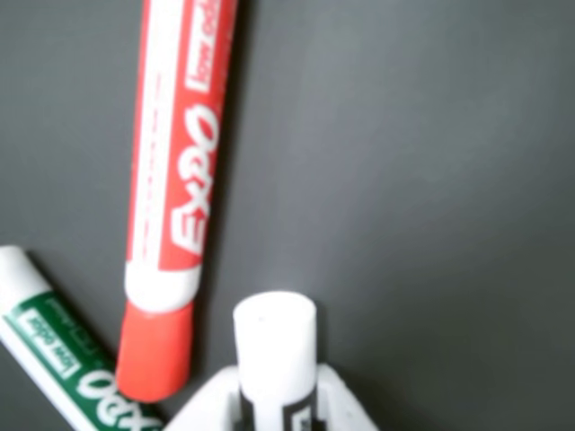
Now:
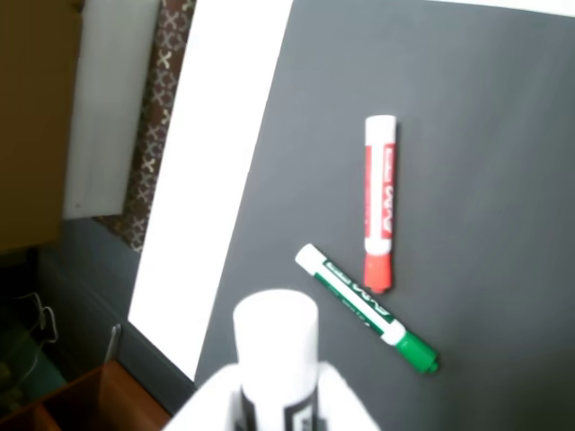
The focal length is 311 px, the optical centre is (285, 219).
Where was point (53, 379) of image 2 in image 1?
out of view
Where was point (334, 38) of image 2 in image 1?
out of view
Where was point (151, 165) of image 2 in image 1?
out of view
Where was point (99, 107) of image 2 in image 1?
out of view
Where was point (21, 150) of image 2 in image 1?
out of view
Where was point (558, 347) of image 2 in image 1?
out of view
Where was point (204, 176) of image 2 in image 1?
out of view
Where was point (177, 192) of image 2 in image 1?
out of view
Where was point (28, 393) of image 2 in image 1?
out of view
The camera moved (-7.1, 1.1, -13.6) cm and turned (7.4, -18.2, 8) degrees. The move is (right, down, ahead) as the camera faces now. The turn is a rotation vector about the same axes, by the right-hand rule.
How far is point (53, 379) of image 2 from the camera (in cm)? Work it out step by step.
In image 1: out of view, so can't triangulate
Depth by eye ≈ 224.6 cm
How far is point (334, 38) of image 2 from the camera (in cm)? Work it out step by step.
In image 1: out of view, so can't triangulate
Depth by eye ≈ 24.4 cm
